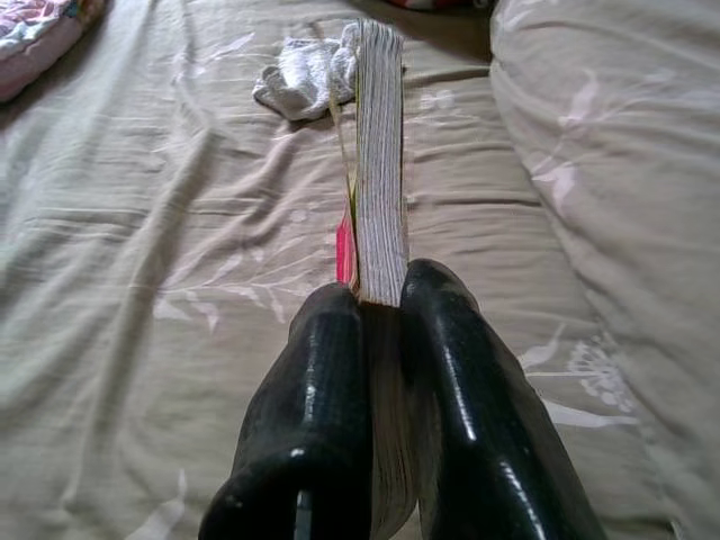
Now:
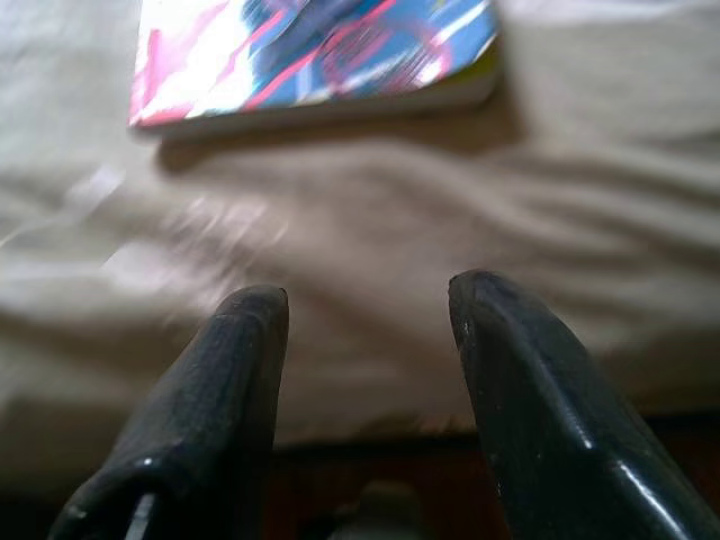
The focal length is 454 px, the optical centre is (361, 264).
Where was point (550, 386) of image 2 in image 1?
on the gripper
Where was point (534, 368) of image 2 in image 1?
on the gripper
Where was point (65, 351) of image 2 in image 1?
out of view
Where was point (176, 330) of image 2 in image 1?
out of view
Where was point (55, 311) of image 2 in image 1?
out of view
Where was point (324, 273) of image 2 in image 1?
out of view
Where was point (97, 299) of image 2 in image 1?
out of view
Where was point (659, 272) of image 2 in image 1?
out of view
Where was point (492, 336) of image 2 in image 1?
on the gripper
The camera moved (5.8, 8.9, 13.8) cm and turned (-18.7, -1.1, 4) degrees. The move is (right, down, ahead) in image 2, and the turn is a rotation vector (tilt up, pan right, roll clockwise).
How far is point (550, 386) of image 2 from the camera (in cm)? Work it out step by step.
In image 1: it moves with the camera, so can't triangulate
Estimated depth ≈ 6.0 cm
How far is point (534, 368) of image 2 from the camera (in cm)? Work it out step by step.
In image 1: it moves with the camera, so can't triangulate
Estimated depth ≈ 6.3 cm
